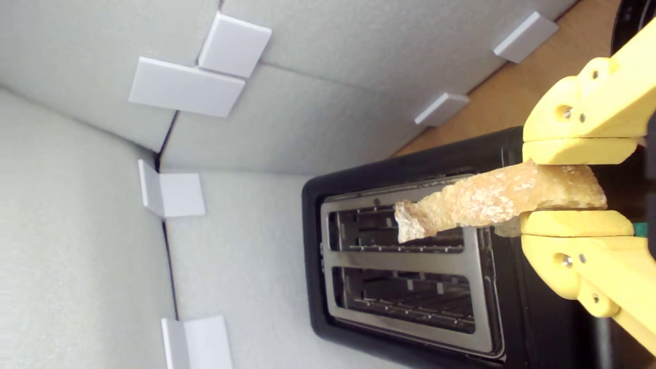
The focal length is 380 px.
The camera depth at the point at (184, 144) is 61cm.
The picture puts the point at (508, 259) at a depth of 33cm.
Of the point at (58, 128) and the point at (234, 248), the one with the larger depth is the point at (234, 248).
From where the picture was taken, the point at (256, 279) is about 63cm away.
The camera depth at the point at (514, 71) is 61cm.
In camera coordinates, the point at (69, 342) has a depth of 36cm.
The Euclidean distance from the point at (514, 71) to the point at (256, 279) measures 53cm.
